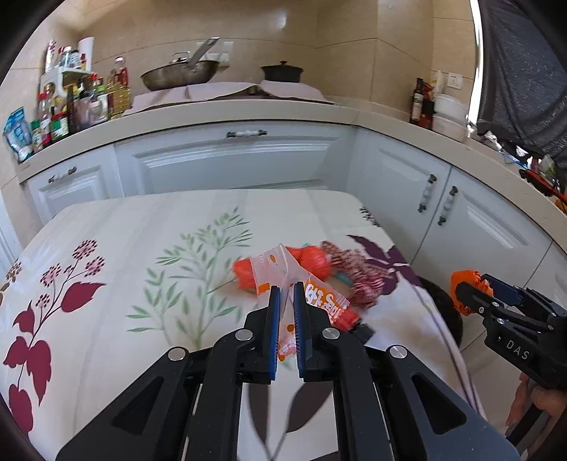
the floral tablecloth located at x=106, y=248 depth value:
0.256 meters
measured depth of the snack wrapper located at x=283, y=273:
0.163 meters
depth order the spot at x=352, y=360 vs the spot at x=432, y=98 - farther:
The spot at x=432, y=98
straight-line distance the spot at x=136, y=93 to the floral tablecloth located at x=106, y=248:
0.802 meters
